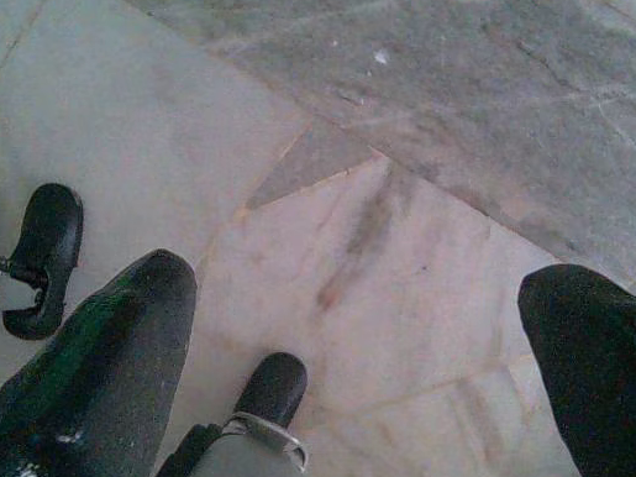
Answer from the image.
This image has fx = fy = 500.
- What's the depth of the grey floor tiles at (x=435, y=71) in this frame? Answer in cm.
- 64.2 cm.
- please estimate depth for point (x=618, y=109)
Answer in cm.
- 64.6 cm.
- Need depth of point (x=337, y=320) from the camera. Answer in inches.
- 25.2 in.
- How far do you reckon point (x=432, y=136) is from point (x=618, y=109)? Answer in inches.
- 9.4 in.
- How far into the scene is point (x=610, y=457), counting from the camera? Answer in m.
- 0.073 m.
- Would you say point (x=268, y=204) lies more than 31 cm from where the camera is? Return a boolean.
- True
